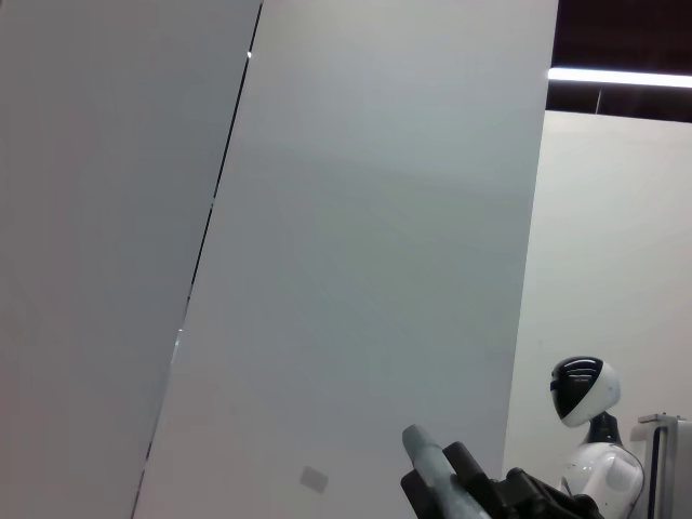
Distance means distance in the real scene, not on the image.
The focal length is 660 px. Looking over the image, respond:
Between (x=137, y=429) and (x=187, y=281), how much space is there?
18.2 cm

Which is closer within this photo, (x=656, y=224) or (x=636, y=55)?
(x=656, y=224)

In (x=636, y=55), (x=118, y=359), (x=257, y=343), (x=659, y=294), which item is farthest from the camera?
(x=636, y=55)

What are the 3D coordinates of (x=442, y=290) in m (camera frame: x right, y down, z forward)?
(0.124, 0.033, 0.785)

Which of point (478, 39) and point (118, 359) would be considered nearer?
point (118, 359)

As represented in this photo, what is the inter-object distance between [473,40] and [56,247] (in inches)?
23.03

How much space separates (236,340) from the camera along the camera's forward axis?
795mm

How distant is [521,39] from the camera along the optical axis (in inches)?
33.88

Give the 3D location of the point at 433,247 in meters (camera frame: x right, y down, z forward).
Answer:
(0.114, -0.019, 0.801)

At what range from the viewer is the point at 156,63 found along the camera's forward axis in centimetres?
67.4

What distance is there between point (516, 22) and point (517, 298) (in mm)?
370

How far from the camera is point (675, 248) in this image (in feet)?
8.199

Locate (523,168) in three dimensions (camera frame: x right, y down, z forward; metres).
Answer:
(0.228, -0.117, 0.816)

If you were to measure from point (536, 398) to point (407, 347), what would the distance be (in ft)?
5.911

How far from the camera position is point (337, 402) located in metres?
0.763

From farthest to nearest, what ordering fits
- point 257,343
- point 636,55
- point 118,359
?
point 636,55 > point 257,343 > point 118,359

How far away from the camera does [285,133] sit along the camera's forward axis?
861 mm

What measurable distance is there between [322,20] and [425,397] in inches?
20.50

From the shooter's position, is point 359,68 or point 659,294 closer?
point 359,68

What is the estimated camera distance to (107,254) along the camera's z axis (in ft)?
2.085

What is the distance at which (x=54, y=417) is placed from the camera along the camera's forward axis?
1.941 ft

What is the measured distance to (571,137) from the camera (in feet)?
8.819

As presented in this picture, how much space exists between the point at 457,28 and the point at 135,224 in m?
0.494
